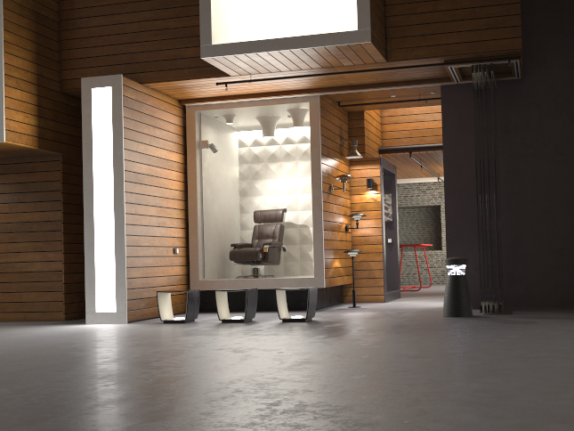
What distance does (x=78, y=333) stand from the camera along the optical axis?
28.3 ft

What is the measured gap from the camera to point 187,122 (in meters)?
11.6

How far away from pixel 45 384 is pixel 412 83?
6.95 metres

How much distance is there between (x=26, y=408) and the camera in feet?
13.5

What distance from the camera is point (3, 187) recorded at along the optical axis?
11.0 meters

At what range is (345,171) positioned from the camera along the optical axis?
487 inches

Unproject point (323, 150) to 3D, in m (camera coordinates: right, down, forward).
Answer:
(0.52, -0.92, 11.14)

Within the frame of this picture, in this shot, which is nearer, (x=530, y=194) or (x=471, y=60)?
(x=471, y=60)

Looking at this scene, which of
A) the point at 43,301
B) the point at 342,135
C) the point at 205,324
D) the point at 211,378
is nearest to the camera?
the point at 211,378

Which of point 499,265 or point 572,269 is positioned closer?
point 499,265

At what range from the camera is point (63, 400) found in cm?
430

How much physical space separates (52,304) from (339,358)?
6.18 m

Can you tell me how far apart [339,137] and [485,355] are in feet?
23.0

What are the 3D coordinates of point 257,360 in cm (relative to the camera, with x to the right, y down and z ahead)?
(-21, 104, 570)

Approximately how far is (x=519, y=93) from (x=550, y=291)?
266 cm

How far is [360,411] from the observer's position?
3.62 metres

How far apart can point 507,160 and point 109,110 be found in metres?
5.17

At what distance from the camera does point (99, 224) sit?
10.0 metres

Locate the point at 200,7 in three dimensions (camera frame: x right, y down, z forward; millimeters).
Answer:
(-985, -2388, 9223)

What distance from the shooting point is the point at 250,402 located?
398cm

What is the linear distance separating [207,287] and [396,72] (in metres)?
4.06

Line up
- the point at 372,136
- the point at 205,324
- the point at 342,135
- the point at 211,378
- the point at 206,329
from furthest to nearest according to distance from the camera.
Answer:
the point at 372,136
the point at 342,135
the point at 205,324
the point at 206,329
the point at 211,378

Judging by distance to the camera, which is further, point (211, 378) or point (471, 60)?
point (471, 60)
